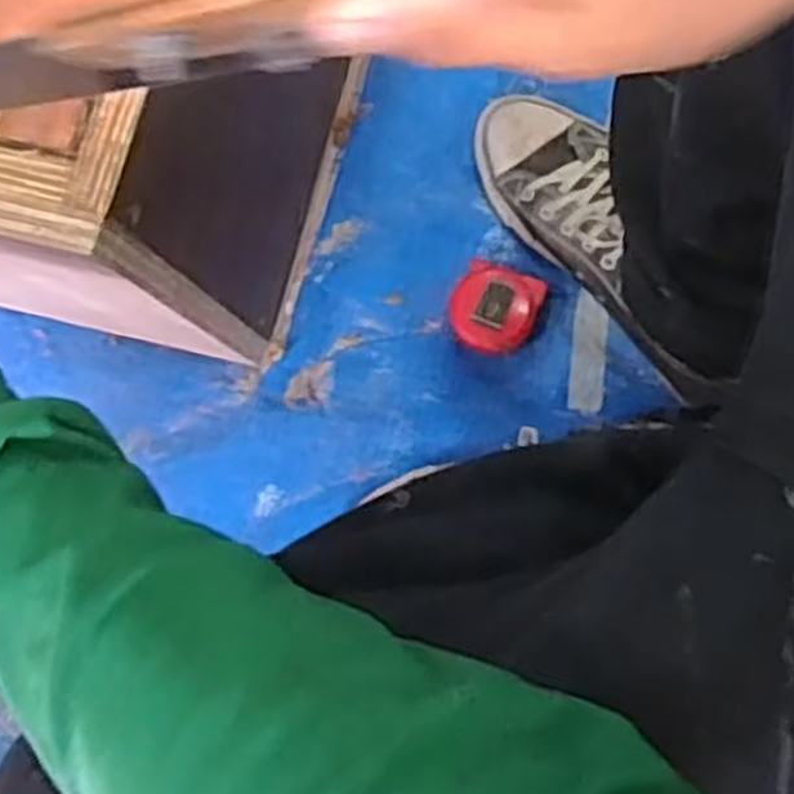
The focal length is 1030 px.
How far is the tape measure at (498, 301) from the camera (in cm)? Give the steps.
Opposite edges: (449, 293), (540, 326)
True span ≈ 7.0 cm
Apparent span = √((540 − 449)² + (326 − 293)²) = 97 px
Distance = focal length × true span / apparent span = 1030 × 7.0 / 97 = 74.3 cm
